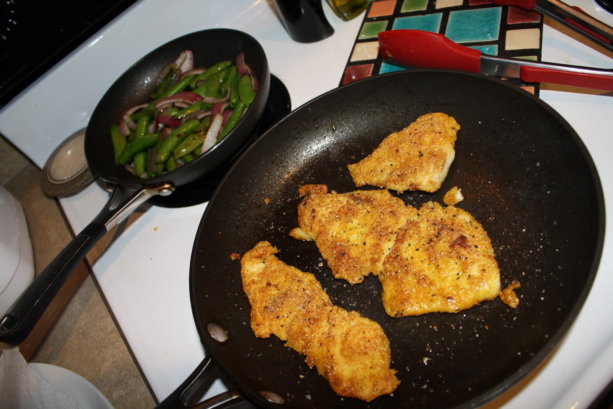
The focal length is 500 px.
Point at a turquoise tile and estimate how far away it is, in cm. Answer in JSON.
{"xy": [474, 24], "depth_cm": 45.0}
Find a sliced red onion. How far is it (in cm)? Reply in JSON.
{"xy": [179, 99], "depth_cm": 50.7}
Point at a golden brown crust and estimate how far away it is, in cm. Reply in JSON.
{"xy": [317, 326], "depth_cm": 34.8}
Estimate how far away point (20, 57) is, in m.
0.487
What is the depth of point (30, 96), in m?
0.521
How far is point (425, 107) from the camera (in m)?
0.403
